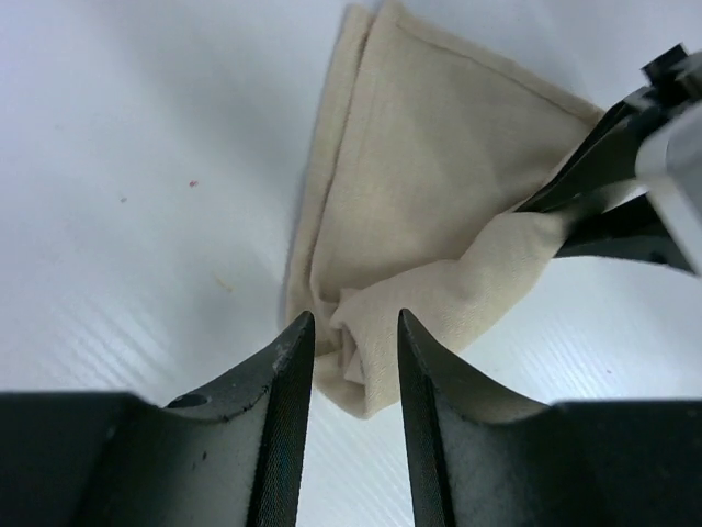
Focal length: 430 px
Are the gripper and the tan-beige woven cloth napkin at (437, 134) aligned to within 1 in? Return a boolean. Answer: false
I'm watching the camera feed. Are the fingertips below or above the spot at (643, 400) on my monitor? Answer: above
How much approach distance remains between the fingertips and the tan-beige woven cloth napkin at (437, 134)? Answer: about 12.6 cm
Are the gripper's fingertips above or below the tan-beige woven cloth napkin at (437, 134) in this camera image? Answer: below
